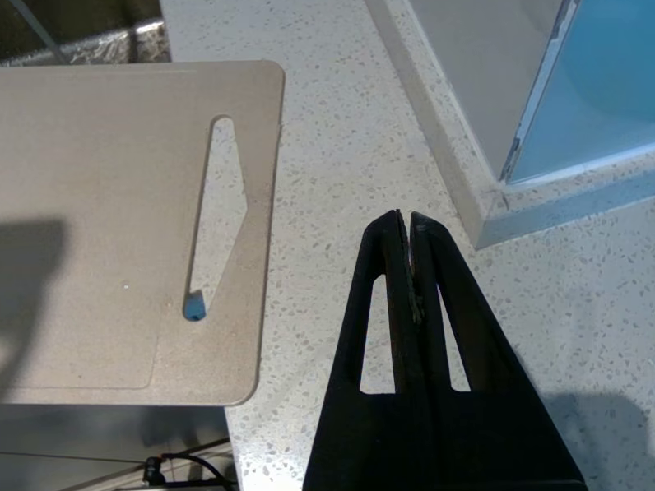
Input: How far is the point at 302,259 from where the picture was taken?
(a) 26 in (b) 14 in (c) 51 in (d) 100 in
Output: (b)
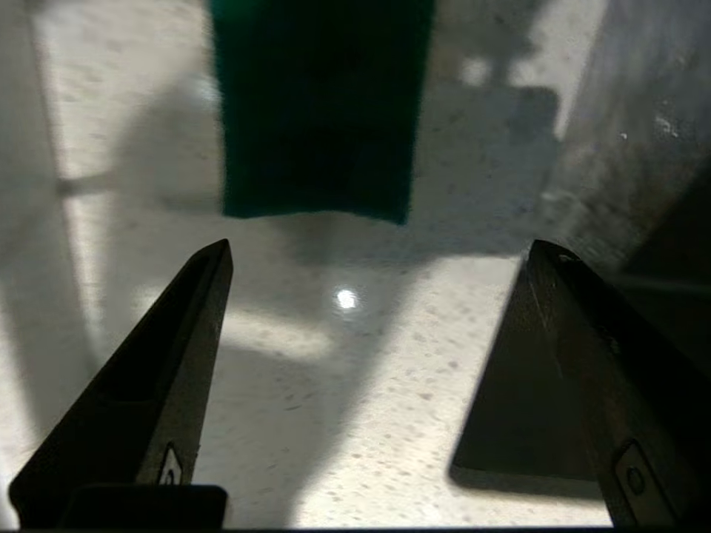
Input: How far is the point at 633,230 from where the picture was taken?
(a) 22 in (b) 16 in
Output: (b)
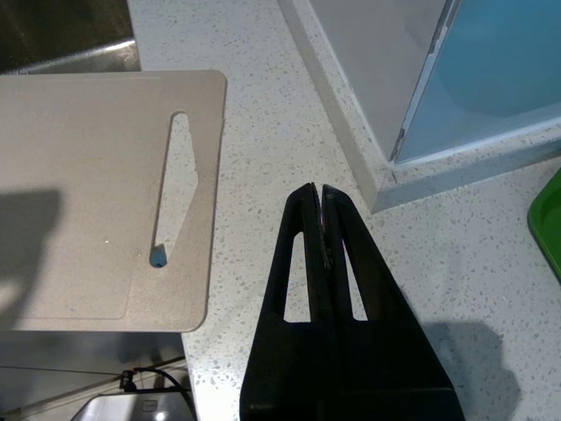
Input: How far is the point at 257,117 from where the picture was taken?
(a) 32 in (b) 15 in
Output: (b)
